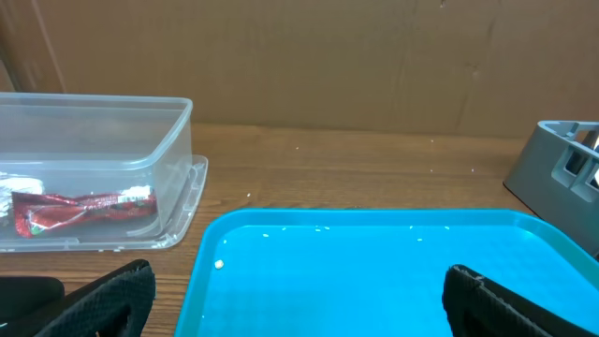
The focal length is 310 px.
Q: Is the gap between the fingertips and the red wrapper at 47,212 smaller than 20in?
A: yes
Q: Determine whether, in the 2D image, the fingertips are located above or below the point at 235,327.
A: above
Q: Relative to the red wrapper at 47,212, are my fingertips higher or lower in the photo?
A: lower
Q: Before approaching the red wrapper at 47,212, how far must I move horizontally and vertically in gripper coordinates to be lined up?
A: 10.2in to the left and 4.0in down
